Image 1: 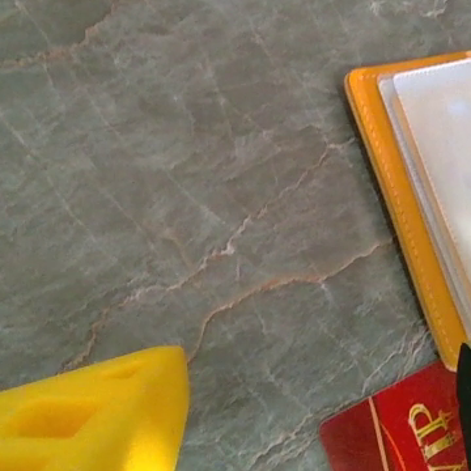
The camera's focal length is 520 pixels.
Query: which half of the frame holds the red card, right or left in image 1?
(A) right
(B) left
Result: A
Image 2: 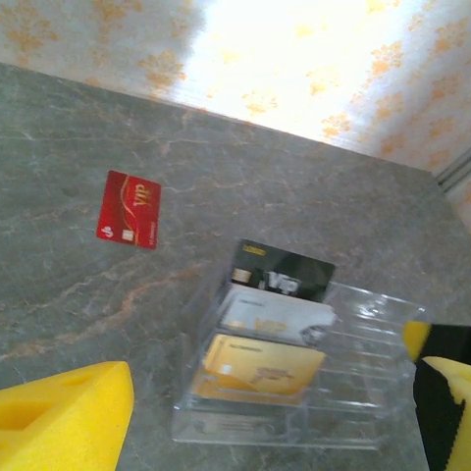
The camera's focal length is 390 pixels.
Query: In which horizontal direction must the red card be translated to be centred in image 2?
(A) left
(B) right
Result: B
